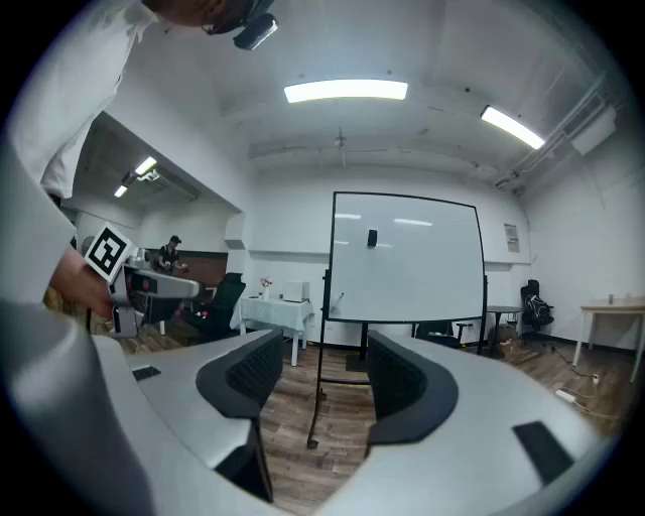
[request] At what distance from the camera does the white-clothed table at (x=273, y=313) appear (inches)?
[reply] 68.0 in
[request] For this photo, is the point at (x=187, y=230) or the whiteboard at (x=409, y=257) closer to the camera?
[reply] the whiteboard at (x=409, y=257)
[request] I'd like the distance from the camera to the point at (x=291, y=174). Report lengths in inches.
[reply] 107.1 in
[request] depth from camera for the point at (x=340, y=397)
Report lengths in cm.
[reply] 110.4 cm
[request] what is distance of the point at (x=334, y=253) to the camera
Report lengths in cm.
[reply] 102.2 cm
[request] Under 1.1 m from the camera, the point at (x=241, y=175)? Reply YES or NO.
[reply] NO
